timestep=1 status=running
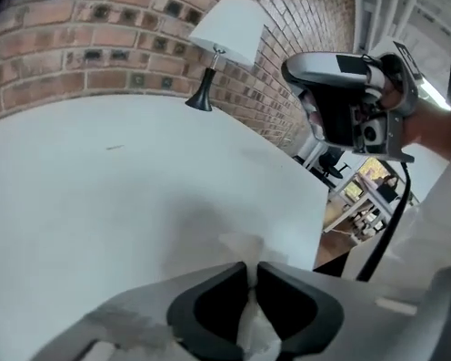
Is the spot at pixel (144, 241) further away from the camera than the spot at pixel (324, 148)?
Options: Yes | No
No
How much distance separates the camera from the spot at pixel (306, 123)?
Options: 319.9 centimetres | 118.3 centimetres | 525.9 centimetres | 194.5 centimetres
194.5 centimetres
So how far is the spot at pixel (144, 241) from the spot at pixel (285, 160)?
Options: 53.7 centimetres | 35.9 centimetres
35.9 centimetres
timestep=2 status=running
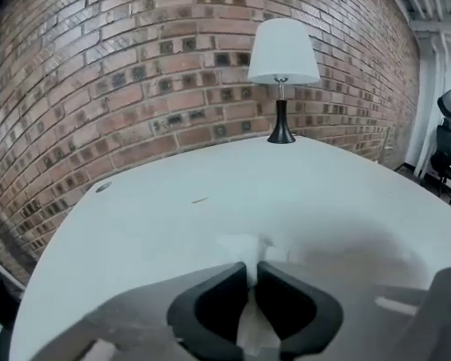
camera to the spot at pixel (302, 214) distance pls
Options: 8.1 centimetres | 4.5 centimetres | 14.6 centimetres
14.6 centimetres
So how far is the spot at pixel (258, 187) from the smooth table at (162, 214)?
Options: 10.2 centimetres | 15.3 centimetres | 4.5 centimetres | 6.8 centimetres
15.3 centimetres
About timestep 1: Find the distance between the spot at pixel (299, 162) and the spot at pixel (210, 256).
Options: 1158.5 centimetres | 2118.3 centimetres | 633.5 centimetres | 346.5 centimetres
346.5 centimetres
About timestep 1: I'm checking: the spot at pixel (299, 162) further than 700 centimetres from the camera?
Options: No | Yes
No
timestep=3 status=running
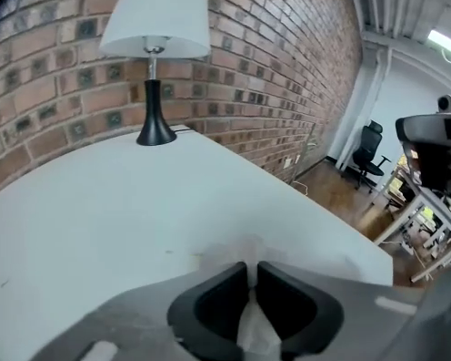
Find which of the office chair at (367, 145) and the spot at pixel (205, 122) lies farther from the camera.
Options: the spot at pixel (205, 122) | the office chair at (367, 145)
the office chair at (367, 145)
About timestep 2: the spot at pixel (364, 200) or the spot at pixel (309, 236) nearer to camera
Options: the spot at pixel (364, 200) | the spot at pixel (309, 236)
the spot at pixel (309, 236)
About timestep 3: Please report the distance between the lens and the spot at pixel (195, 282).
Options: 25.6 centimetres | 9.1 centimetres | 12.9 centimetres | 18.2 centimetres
9.1 centimetres
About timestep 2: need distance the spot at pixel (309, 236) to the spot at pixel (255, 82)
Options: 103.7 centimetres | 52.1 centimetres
52.1 centimetres
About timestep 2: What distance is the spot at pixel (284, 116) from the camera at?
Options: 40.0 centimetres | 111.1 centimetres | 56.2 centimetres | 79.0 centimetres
40.0 centimetres
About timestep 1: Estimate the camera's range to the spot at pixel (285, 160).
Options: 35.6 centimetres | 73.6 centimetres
35.6 centimetres
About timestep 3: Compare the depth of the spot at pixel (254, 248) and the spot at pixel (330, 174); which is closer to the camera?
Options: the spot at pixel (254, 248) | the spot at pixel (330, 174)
the spot at pixel (254, 248)
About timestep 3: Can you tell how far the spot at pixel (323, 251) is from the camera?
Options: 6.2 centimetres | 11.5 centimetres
11.5 centimetres
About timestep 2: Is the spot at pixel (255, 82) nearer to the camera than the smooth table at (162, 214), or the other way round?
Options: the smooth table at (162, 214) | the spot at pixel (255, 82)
the smooth table at (162, 214)
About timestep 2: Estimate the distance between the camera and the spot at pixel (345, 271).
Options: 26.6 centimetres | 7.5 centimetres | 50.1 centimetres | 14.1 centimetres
7.5 centimetres
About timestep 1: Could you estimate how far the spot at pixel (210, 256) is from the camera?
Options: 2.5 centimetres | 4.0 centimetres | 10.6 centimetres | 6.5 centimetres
10.6 centimetres
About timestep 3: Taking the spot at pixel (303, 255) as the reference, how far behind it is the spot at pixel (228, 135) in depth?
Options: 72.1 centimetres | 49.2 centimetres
49.2 centimetres
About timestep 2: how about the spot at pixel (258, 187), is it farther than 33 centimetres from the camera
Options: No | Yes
No
